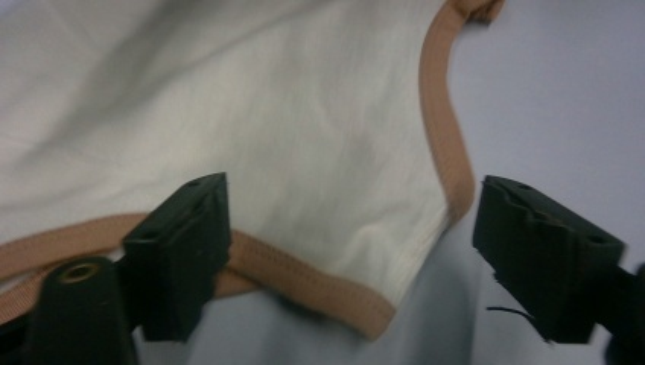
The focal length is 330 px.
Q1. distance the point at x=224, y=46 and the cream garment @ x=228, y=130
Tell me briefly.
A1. Around 2.0 inches, point to point.

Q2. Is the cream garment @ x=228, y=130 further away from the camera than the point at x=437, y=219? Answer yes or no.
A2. yes

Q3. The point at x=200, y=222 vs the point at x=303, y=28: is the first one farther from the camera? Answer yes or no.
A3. no

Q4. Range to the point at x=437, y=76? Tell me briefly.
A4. Somewhere near 5.6 inches.

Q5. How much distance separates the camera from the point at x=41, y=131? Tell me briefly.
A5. About 5.8 inches from the camera.

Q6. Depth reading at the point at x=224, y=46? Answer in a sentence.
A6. It's about 6.3 inches away.

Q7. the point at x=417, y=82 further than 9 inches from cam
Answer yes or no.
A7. no

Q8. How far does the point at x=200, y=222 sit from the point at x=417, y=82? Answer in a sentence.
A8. My estimate is 4.3 inches.

